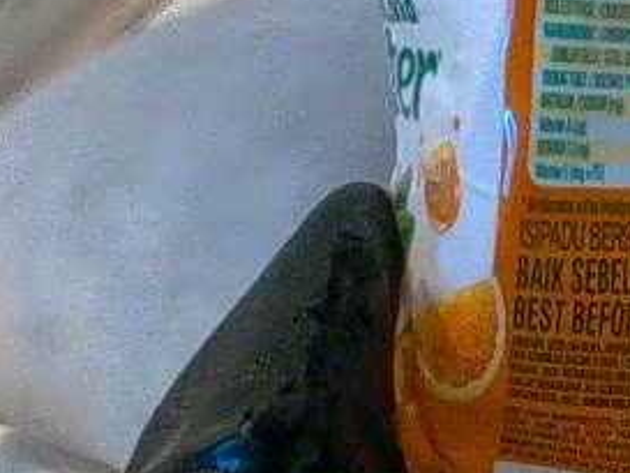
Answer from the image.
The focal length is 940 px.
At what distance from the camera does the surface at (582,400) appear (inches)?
2.9 in
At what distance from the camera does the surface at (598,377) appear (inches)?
2.9 in
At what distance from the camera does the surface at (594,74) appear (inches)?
2.7 in
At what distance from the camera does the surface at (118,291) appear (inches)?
12.1 in
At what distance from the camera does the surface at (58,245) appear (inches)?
13.7 in
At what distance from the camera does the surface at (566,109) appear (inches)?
2.7 in
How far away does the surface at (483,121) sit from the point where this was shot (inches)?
2.9 in
